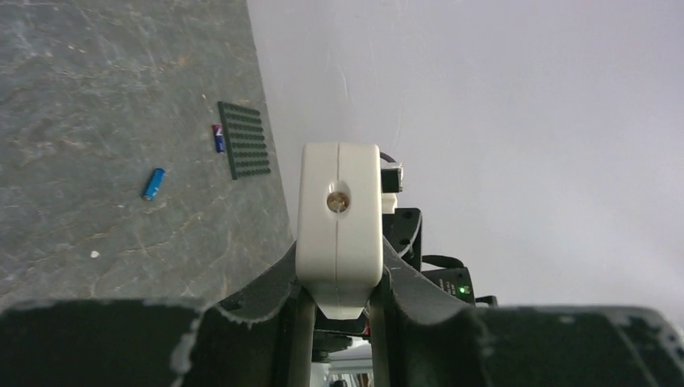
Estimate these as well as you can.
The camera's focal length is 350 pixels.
Checking the spot at 227,150 against the spot at 615,103, the farther from the camera turns out to be the spot at 615,103.
The 3D distance between the spot at 441,273 and the spot at 556,183 comes to 52.0 centimetres.
From where the picture was taken, the spot at 441,273 is about 33.8 centimetres away.
For the spot at 395,44 versus the spot at 173,237, closer to the camera is the spot at 173,237.
The camera sees the spot at 662,93 at a depth of 65.6 centimetres.
The spot at 556,183 has a depth from the camera of 71.5 centimetres.
